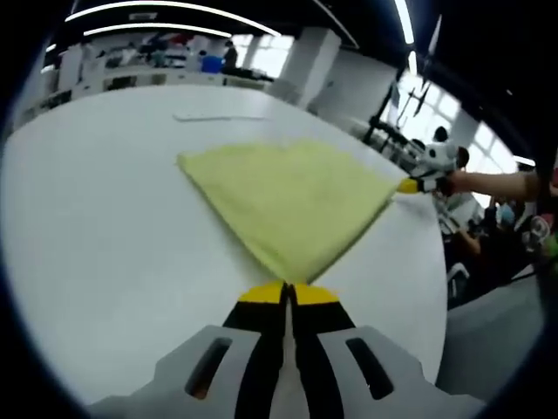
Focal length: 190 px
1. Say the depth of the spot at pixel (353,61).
The range from the camera to the spot at pixel (353,61) is 3.541 meters.
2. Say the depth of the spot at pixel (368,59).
The range from the camera to the spot at pixel (368,59) is 3.321 meters.
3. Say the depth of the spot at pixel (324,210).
The range from the camera to the spot at pixel (324,210) is 0.205 meters.
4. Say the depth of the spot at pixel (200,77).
The range from the camera to the spot at pixel (200,77) is 1.638 meters.
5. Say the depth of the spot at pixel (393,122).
The range from the camera to the spot at pixel (393,122) is 0.884 meters.
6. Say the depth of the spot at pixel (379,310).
The range from the camera to the spot at pixel (379,310) is 0.135 meters.
